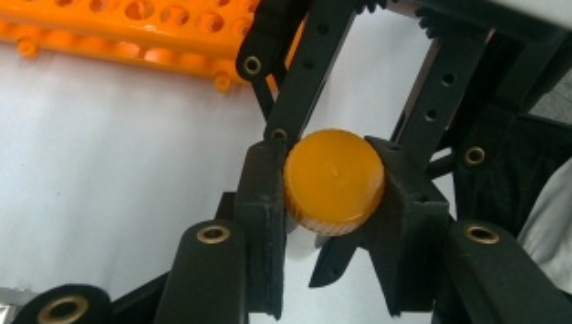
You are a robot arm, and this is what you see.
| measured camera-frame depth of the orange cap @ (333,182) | 3.5 in |
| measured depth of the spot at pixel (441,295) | 3.0 in |
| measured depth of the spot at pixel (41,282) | 8.9 in |
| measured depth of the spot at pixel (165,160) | 10.3 in |
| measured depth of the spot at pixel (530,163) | 15.7 in |
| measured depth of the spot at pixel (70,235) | 9.4 in |
